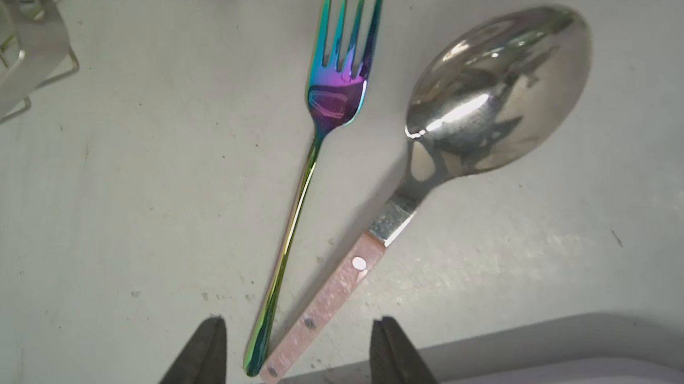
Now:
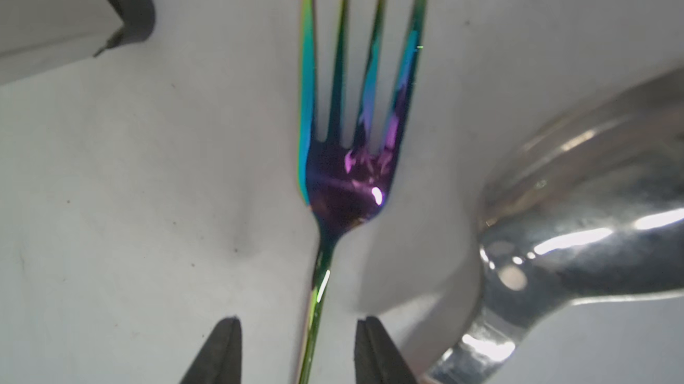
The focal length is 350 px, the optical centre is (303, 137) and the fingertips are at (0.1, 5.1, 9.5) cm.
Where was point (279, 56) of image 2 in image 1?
[306, 13]
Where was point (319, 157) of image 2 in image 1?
[321, 78]
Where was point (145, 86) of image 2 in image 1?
[218, 26]
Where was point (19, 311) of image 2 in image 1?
[68, 199]
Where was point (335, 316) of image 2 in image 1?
[316, 196]
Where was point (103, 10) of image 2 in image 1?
out of view
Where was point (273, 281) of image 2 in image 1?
[278, 169]
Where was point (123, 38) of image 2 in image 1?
out of view
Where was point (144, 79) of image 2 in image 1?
[218, 21]
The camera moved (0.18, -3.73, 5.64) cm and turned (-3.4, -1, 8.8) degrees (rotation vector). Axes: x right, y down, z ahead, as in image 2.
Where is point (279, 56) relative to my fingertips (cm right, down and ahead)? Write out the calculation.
Match in image 1: (306, 13)
Lens distortion: small, but non-square pixels can throw off triangulation
Depth by eye ≈ 8.4 cm
Right of the camera = (x - centre x) × depth / focal length = (279 - 303) × 8.4 / 350 = -0.6 cm
Down from the camera = (y - centre y) × depth / focal length = (56 - 137) × 8.4 / 350 = -1.9 cm
Offset = (right, down, depth) - fingertips = (-0.6, -1.9, 8.4) - (0.1, 5.1, 9.5) = (-0.7, -7.0, -1.1) cm
Would the fingertips close on that exact spot? no
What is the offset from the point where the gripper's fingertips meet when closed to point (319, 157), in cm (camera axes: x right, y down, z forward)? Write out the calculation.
Match in image 1: (321, 78)
Lens distortion: small
Corrected for the turn = (321, 78) rotated by (3.4, 1, -8.8) degrees = (316, 54)
Shift in y = 54 - 157 = -103 px
Pixels from centre = 54 - 137 = -83 px
Depth = (focal length × move down - pixels from centre × move ahead) / shift = (350 × (-3.73) - (-83) × 5.64) / (-103) = (-1305.5 - (-468.12)) / (-103) = -837.38 / (-103) = 8.1 cm
Right of the camera = (x - centre x) × depth / focal length = (319 - 303) × 8.1 / 350 = 0.4 cm
Down from the camera = (y - centre y) × depth / focal length = (157 - 137) × 8.1 / 350 = 0.5 cm
Offset = (right, down, depth) - fingertips = (0.4, 0.5, 8.1) - (0.1, 5.1, 9.5) = (0.3, -4.6, -1.4) cm
Would the fingertips close on that exact spot? no
